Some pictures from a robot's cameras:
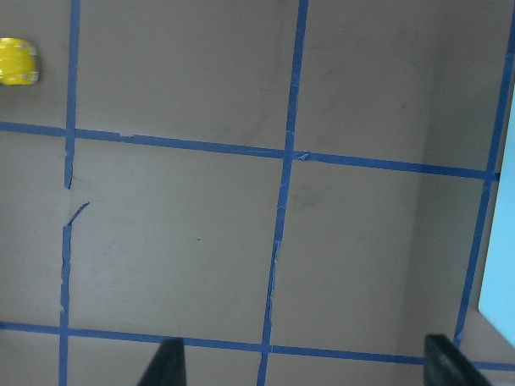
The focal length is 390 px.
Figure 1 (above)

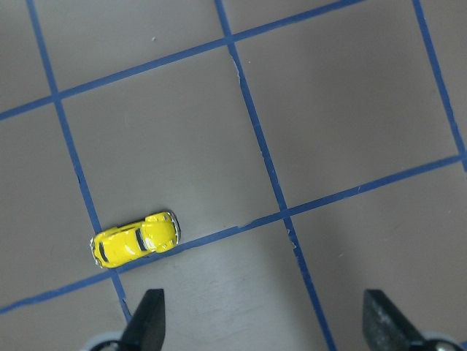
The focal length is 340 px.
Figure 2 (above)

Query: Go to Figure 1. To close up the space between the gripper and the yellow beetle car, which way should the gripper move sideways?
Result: left
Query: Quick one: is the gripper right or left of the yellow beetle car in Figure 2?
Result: right
